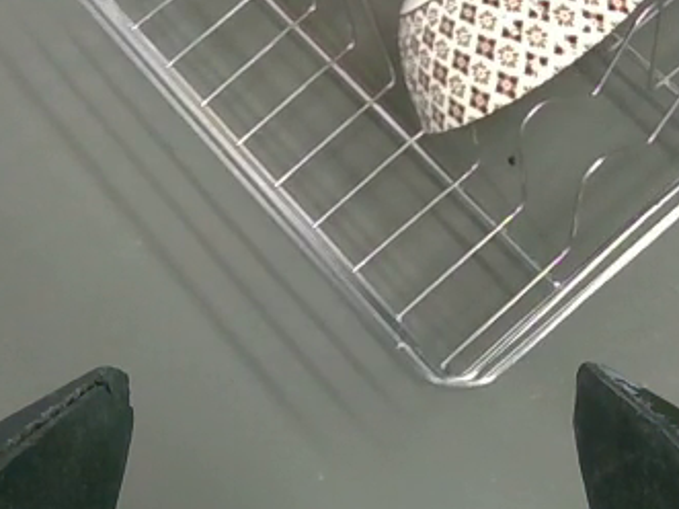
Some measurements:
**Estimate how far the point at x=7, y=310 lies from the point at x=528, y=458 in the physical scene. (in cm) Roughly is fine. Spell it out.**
twenty-seven centimetres

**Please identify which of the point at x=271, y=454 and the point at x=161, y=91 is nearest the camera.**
the point at x=271, y=454

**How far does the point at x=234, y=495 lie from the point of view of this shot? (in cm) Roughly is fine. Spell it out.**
thirty-seven centimetres

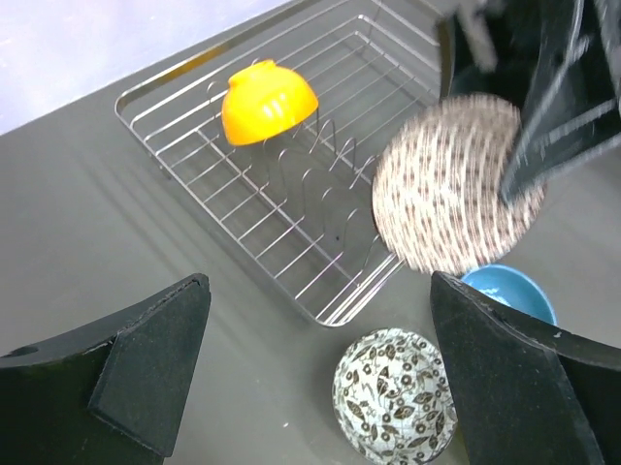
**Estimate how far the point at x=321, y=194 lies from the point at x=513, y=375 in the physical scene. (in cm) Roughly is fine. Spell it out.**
forty centimetres

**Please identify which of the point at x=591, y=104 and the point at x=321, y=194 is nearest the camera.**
the point at x=591, y=104

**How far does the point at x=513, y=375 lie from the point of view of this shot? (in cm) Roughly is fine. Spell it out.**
eight centimetres

